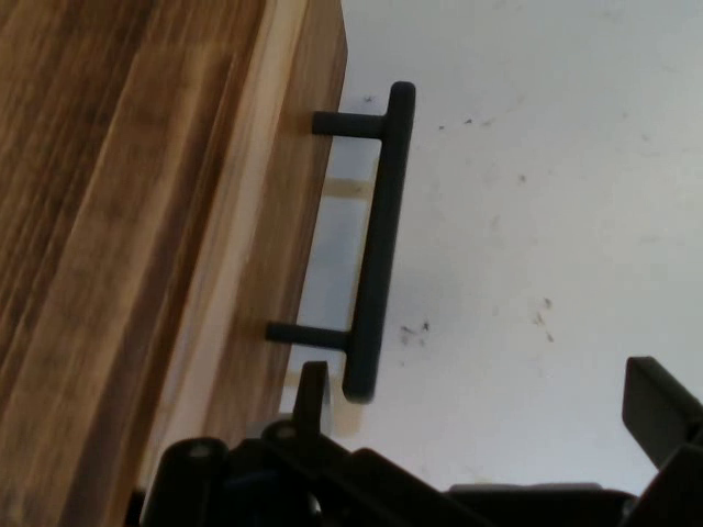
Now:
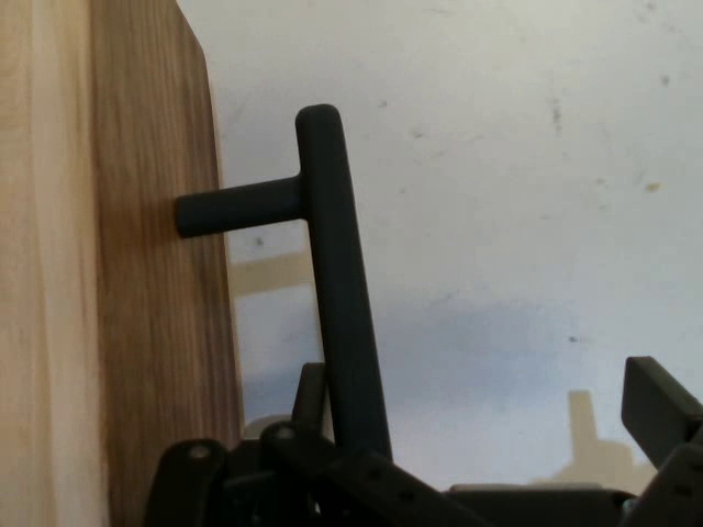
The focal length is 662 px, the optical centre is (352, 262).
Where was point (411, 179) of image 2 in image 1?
[637, 163]
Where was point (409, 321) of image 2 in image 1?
[619, 246]
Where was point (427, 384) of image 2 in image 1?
[624, 286]
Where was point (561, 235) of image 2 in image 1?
out of view
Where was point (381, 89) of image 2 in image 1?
[626, 106]
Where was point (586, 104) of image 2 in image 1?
out of view
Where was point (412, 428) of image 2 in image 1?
[609, 308]
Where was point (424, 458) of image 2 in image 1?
[614, 327]
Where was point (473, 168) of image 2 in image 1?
[682, 166]
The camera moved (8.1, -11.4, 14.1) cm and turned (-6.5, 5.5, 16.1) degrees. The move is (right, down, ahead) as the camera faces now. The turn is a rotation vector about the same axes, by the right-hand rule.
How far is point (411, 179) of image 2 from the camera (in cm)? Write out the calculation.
Same point in image 1: (637, 163)
Lens distortion: small
Without the rotation = (637, 163) rotated by (6.5, -5.5, -16.1) degrees = (524, 23)
Parallax in y = 23 - 179 = -156 px
Pixels from centre = 23 - 262 = -239 px
Depth = (focal length * move down - pixels from centre * move ahead) / parallax = (662 * (-11.4) - (-239) * 14.1) / (-156) = (-7546.8 - (-3369.9)) / (-156) = -4176.9 / (-156) = 26.8 cm
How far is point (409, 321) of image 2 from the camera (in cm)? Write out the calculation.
Same point in image 1: (619, 246)
Lens distortion: small
Without the rotation = (619, 246) rotated by (6.5, -5.5, -16.1) degrees = (527, 109)
Parallax in y = 109 - 321 = -212 px
Pixels from centre = 109 - 262 = -153 px
Depth = (focal length * move down - pixels from centre * move ahead) / parallax = (662 * (-11.4) - (-153) * 14.1) / (-212) = (-7546.8 - (-2157.3)) / (-212) = -5389.5 / (-212) = 25.4 cm
